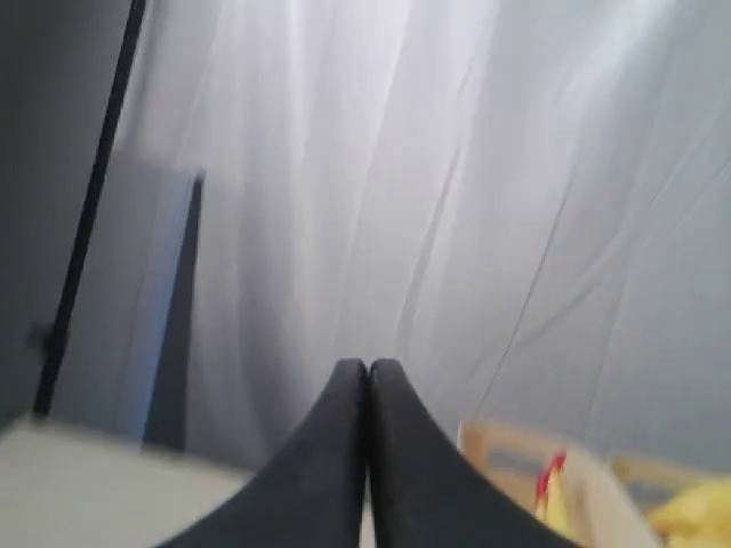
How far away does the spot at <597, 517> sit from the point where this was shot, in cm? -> 64.6 centimeters.
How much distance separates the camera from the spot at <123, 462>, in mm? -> 723 millimeters.
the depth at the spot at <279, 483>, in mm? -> 72 millimeters.
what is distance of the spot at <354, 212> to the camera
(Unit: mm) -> 869 millimeters.
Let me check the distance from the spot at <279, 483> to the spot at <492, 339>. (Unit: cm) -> 82.0 centimeters.
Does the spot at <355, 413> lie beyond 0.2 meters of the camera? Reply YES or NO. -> NO.
